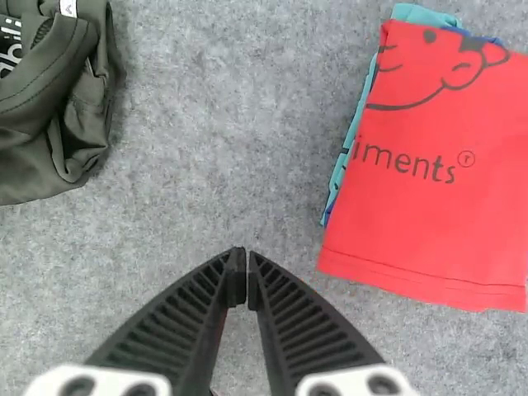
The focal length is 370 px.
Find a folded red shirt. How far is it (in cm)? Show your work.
Pixel: (428, 164)
Edges: (415, 299), (478, 37)
Size in pixels = √((478 − 415)² + (299 − 37)²) = 269 px
Real size ≈ 17.4 cm
Depth = focal length × real size ÷ size in pixels = 370 × 17.4 ÷ 269 = 23.9 cm
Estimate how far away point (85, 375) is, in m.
0.070
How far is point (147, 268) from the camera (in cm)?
27.2
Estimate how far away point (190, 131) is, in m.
0.272
